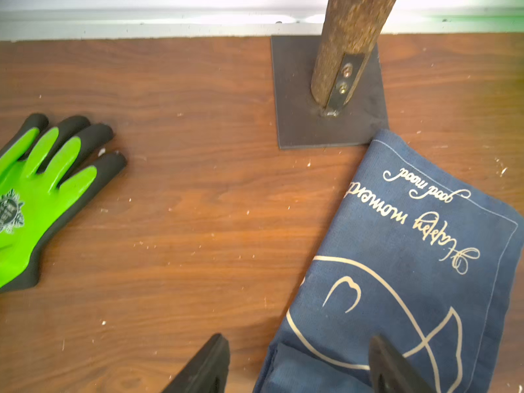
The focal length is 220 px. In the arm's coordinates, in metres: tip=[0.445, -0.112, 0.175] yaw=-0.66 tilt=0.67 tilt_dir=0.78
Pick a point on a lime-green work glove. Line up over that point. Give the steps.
Lime-green work glove: at (38, 190)
Where the gripper would land: (281, 280)
Gap right in the picture ~ -0.248 m
Gap up in the picture ~ 0.089 m
Picture right, in the arm's axes = (cos(yaw), sin(yaw)) = (cos(-0.66), sin(-0.66)) = (0.790, -0.613)
Picture up, in the arm's axes = (-sin(yaw), cos(yaw)) = (0.613, 0.790)
Move = gap right * picture right + gap up * picture up = -0.248 * (0.790, -0.613) + 0.089 * (0.613, 0.790) = (-0.141, 0.222) m
New position = tip + move = (0.445, -0.112) + (-0.141, 0.222) = (0.304, 0.110) m
Length of the move = sqrt((-0.141)**2 + 0.222**2) = 0.263 m
Lined up before the move (within 0.02 m)? 0.263 >= 0.02, so no
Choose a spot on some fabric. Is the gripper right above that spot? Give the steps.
Fabric: at (410, 274)
Where the gripper would land: (281, 280)
Gap right in the picture ~ 0.146 m
Gap up in the picture ~ 0.006 m
Picture right, in the arm's axes = (cos(yaw), sin(yaw)) = (cos(-0.66), sin(-0.66)) = (0.790, -0.613)
Picture up, in the arm's axes = (-sin(yaw), cos(yaw)) = (0.613, 0.790)
Move = gap right * picture right + gap up * picture up = 0.146 * (0.790, -0.613) + 0.006 * (0.613, 0.790) = (0.119, -0.085) m
New position = tip + move = (0.445, -0.112) + (0.119, -0.085) = (0.564, -0.197) m
Length of the move = sqrt(0.119**2 + (-0.085)**2) = 0.146 m
Lined up (within 0.02 m)? 0.146 >= 0.02, so no
